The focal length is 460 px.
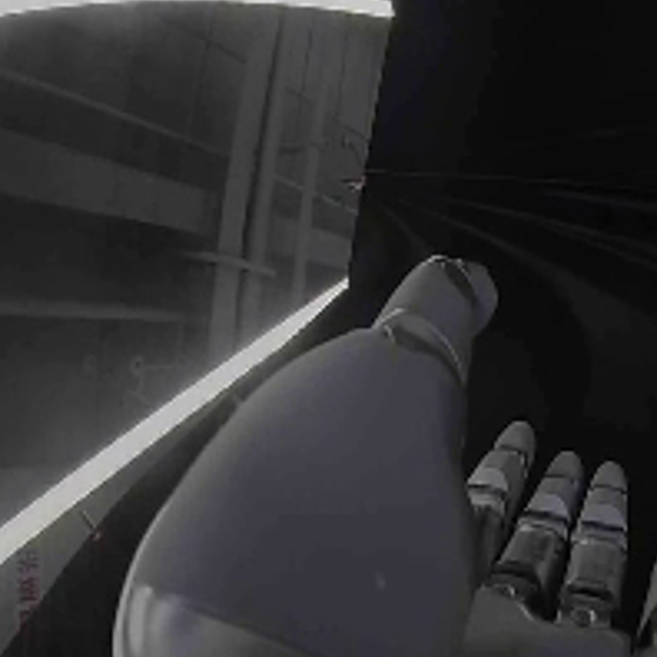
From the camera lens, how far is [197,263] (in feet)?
7.489

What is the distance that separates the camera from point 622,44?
35.14 inches

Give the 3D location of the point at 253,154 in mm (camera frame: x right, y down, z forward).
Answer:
(-386, -699, 2240)

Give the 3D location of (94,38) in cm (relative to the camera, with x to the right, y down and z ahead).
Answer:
(-111.1, -105.2, 182.1)

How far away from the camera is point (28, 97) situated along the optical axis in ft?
5.494

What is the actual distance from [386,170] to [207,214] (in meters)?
1.201

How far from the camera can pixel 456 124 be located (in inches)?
48.20

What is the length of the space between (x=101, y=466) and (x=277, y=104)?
156.4cm

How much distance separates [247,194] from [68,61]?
100.9cm

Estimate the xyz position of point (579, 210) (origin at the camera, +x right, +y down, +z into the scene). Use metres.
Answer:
(0.583, -0.223, 0.951)

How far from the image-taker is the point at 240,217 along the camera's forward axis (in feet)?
7.321

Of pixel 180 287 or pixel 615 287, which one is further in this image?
pixel 180 287

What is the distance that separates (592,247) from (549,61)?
443mm

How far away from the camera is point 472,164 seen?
1.176 metres

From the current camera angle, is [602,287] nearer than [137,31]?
Yes

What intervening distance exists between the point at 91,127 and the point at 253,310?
1.042m

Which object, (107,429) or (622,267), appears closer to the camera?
(622,267)

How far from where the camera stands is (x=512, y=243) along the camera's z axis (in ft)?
3.465

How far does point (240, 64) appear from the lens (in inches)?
90.08

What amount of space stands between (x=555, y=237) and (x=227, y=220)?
161.0cm

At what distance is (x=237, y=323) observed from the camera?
221.8cm
